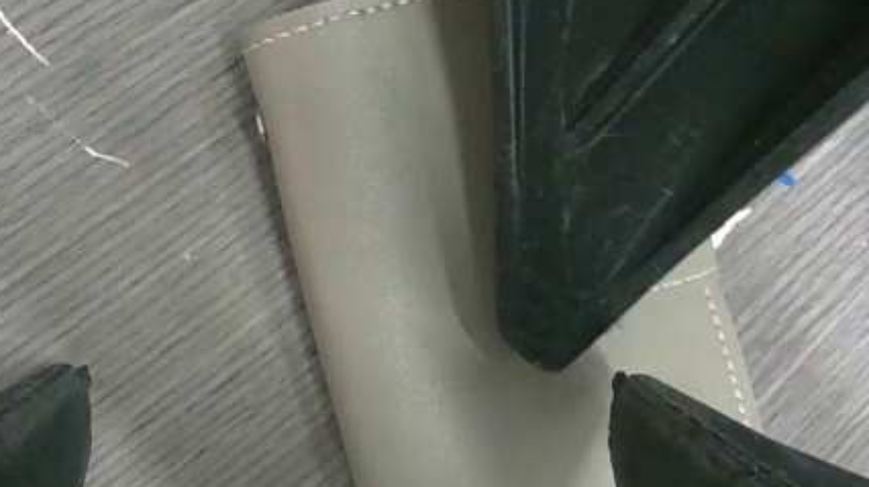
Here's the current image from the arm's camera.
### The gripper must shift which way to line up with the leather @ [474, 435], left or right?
It's right for the leather @ [474, 435].

